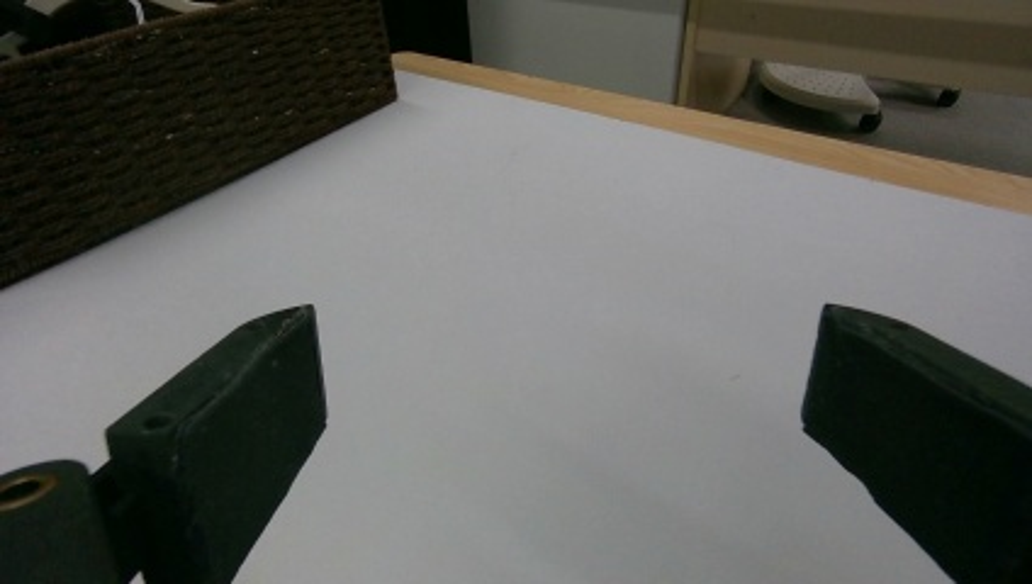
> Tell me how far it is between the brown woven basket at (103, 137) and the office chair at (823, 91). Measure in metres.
1.825 metres
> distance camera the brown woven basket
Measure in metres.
0.358 metres
